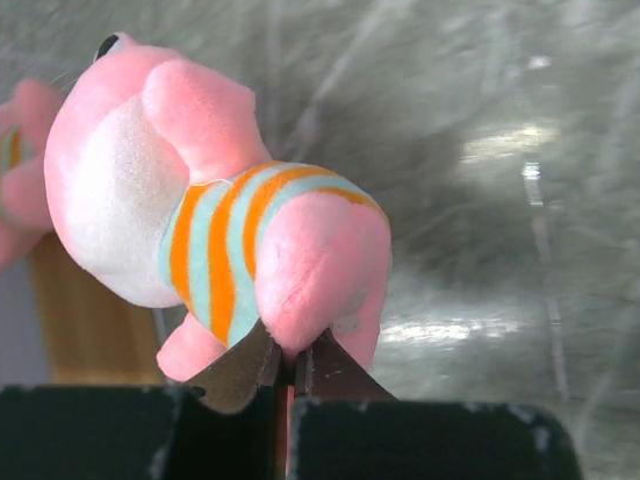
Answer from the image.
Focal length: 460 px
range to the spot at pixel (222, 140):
15.8cm.
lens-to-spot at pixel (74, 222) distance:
17.8cm.
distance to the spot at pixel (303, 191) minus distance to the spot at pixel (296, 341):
2.7cm.
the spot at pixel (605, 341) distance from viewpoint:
19.0cm.
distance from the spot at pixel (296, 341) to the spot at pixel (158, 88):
10.0cm.
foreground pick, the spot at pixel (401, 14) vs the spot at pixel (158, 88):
The spot at pixel (158, 88).
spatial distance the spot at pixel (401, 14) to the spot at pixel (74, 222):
17.8cm.
